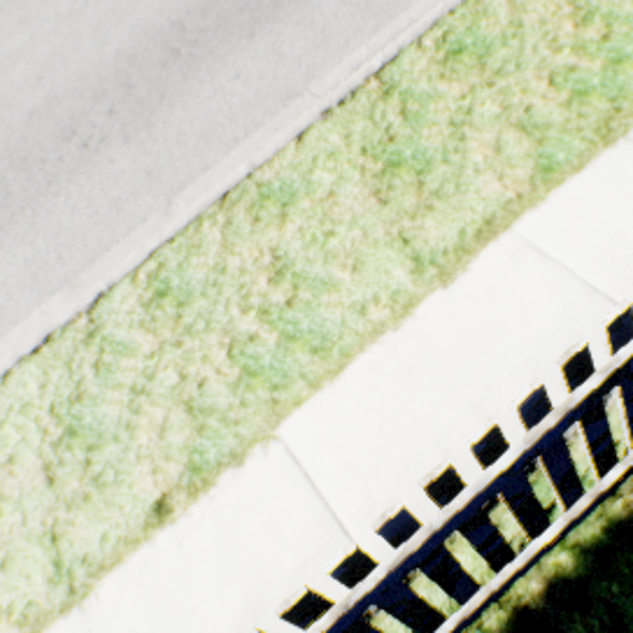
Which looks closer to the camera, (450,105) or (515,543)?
(515,543)

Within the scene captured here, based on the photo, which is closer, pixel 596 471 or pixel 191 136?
pixel 596 471

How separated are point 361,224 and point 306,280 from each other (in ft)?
1.67

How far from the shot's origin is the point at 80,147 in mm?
6917

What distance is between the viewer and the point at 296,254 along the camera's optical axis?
191 inches

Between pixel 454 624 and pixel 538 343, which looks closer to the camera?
pixel 454 624

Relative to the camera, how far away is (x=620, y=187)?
13.3 ft

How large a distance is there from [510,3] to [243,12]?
274 cm

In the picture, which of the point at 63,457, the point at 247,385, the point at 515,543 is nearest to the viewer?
the point at 515,543

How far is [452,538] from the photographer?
338 centimetres

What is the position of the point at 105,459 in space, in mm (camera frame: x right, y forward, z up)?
(-1235, 4569, -865)

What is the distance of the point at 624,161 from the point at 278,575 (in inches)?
116

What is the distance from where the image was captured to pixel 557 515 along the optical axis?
325 cm

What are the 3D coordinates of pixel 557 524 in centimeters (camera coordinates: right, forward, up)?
(102, 301, -88)

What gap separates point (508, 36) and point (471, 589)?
12.6 feet

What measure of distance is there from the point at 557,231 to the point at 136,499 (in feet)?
9.23

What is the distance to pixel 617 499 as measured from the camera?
10.6 ft

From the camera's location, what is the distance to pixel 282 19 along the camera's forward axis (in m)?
6.71

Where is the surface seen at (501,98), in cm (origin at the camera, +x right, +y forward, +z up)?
(123, 483, 142)

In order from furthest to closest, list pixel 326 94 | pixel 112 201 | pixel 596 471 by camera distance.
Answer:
pixel 112 201, pixel 326 94, pixel 596 471

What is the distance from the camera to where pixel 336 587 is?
3502 mm

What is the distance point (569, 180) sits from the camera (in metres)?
4.23

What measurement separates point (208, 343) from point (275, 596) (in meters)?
1.71
